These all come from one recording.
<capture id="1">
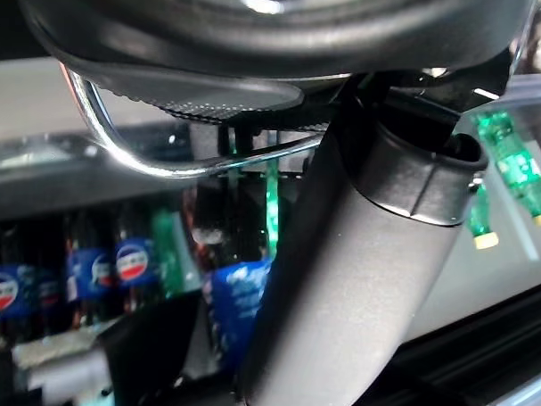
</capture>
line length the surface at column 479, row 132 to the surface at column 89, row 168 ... 56.0 cm.
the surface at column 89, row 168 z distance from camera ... 30.7 cm.
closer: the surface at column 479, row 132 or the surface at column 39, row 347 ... The surface at column 39, row 347.
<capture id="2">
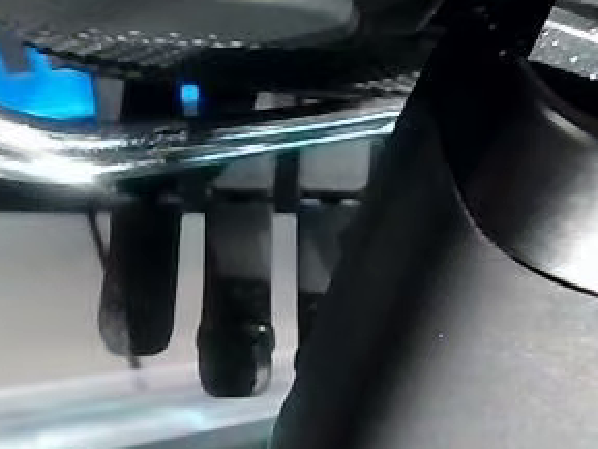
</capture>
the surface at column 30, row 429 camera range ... 30.0 cm.
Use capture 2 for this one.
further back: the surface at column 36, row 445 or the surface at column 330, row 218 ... The surface at column 36, row 445.
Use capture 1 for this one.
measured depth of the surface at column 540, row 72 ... 41.2 cm.
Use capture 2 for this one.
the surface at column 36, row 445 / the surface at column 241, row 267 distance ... 19.2 cm.
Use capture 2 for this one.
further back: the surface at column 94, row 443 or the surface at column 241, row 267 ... The surface at column 94, row 443.
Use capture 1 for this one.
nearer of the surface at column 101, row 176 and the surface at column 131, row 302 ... The surface at column 101, row 176.
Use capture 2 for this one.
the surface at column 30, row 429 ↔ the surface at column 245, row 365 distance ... 17.9 cm.
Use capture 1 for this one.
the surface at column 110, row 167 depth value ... 31.7 cm.
